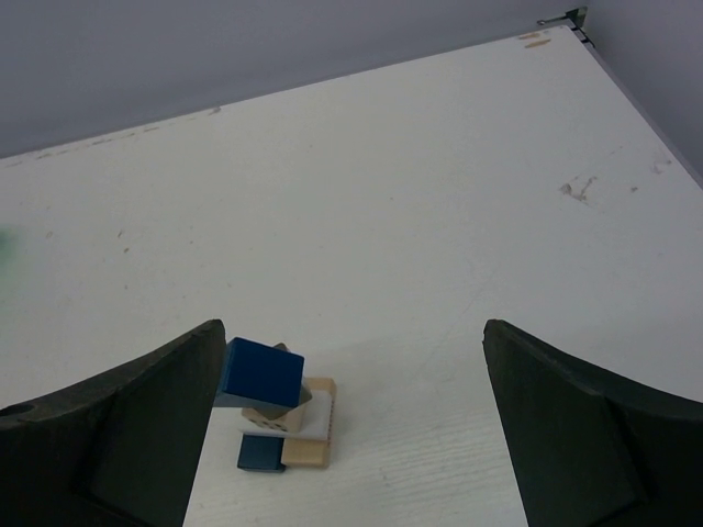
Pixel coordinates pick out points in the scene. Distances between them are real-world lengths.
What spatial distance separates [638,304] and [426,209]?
0.18m

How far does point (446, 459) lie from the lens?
279mm

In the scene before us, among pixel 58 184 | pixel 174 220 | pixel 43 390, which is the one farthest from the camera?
pixel 58 184

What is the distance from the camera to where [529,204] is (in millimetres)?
378

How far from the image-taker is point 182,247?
0.42 meters

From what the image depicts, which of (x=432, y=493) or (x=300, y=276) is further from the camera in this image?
(x=300, y=276)

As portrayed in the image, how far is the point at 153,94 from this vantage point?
1.882ft

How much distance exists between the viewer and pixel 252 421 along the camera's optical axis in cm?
26.8

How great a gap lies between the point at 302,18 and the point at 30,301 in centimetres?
44.1

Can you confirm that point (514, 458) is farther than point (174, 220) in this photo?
No

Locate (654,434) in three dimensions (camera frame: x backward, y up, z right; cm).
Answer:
(-6.5, -2.5, 4.5)

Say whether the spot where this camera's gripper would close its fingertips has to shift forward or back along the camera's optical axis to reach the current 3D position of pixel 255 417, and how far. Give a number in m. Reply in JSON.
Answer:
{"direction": "forward", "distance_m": 0.108}

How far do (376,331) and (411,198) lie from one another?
138mm

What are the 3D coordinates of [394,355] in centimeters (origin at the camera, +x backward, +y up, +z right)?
(-32.4, -6.3, 2.6)

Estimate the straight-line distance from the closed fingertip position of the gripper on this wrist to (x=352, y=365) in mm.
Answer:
184

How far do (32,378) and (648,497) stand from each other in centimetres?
44.9

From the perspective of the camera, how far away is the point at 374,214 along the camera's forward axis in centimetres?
40.2

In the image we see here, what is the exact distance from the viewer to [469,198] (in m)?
0.39

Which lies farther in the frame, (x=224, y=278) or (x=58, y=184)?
(x=58, y=184)

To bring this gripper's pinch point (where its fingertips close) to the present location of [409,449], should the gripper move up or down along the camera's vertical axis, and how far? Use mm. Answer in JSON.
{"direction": "down", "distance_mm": 101}

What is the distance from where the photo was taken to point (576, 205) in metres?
0.37

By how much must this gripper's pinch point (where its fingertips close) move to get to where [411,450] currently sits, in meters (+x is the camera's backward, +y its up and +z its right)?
(-0.136, -0.102, 0.035)

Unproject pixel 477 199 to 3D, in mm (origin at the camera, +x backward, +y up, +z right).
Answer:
(-391, 64, 106)

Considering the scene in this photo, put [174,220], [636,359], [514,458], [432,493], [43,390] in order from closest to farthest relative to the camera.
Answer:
1. [514,458]
2. [432,493]
3. [636,359]
4. [43,390]
5. [174,220]

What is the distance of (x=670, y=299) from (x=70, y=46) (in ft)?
2.22

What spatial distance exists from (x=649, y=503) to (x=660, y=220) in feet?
1.15

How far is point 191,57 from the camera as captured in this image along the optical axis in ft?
1.79
